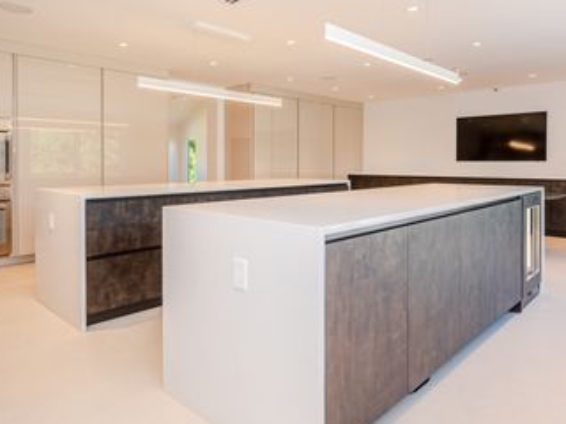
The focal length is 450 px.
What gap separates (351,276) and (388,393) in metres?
0.69

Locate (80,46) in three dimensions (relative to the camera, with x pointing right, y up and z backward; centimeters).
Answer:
(-233, 191, -493)

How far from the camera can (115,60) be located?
18.3 ft

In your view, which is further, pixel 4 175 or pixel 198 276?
pixel 4 175

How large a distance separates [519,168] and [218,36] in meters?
5.91

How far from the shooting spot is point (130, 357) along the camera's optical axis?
9.44 ft

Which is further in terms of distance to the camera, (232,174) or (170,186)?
(232,174)

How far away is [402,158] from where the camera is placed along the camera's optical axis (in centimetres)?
944

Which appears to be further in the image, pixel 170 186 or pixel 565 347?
pixel 170 186

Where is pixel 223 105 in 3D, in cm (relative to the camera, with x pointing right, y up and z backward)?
(-103, 187, -763)

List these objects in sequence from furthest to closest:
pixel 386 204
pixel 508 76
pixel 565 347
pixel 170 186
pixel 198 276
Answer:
pixel 508 76, pixel 170 186, pixel 565 347, pixel 386 204, pixel 198 276

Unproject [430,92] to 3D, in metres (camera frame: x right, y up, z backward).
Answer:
(2.79, 2.30, -8.54)

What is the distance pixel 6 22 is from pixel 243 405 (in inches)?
162

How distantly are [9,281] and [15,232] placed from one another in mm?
804

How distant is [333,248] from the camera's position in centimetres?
178

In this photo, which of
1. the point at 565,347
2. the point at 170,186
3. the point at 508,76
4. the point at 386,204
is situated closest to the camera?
the point at 386,204

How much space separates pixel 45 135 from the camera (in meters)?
5.07

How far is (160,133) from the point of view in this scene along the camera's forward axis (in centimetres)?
614

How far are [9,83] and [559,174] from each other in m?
8.10

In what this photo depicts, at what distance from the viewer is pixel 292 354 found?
1.82 metres

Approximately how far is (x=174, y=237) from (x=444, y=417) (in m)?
1.55

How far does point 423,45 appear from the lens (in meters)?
4.93

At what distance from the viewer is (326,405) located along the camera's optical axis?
5.93 ft
